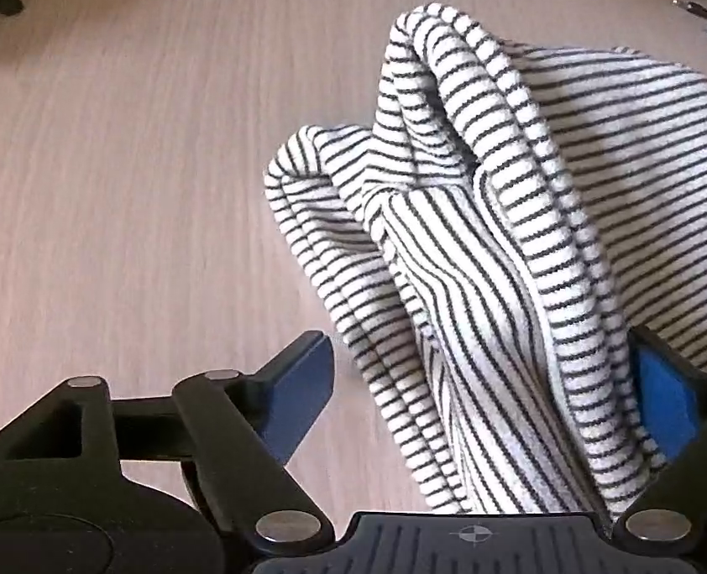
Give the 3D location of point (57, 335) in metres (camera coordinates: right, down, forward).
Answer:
(-0.079, 0.015, 0.157)

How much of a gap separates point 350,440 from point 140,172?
99 millimetres

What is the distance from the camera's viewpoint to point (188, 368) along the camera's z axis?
0.168 metres

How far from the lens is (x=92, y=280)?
167 millimetres

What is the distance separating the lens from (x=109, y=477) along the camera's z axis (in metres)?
0.074

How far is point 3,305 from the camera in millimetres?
154

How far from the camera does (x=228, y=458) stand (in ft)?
0.275

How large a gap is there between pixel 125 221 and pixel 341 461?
0.295 ft

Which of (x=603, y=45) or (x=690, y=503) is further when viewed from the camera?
(x=603, y=45)

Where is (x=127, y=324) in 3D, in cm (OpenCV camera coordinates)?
(-6.1, 1.1, 16.6)

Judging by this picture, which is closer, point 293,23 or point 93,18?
point 93,18

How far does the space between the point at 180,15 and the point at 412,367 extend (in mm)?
155

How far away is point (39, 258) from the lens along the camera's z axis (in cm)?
16.3

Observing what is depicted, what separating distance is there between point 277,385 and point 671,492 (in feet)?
0.228

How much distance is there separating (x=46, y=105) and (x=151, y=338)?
0.273ft

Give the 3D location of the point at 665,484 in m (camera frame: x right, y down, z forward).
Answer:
(0.038, 0.026, 0.071)

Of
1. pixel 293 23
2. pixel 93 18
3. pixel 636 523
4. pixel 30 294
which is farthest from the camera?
pixel 293 23

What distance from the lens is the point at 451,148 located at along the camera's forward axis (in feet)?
0.450

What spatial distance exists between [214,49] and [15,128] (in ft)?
0.261

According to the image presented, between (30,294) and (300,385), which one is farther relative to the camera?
(30,294)

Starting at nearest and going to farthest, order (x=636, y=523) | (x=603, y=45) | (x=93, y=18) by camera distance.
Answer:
(x=636, y=523) < (x=93, y=18) < (x=603, y=45)

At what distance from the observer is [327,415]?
0.174 m

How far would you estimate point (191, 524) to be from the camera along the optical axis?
0.069m
